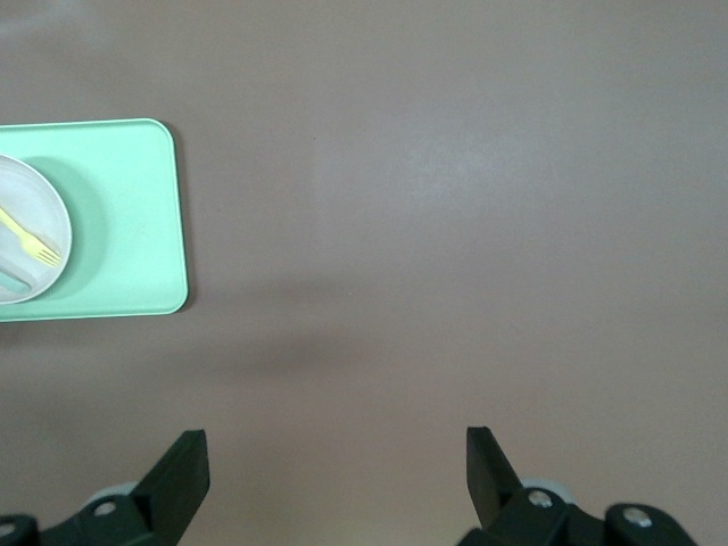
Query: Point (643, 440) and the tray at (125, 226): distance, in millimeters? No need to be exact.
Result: Approximately 804 mm.
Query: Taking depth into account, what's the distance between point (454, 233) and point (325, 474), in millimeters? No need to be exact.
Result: Close to 402 mm.
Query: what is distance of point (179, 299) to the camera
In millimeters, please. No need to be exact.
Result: Looks like 619 mm.
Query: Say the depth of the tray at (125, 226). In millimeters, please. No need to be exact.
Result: Somewhere near 607 mm.
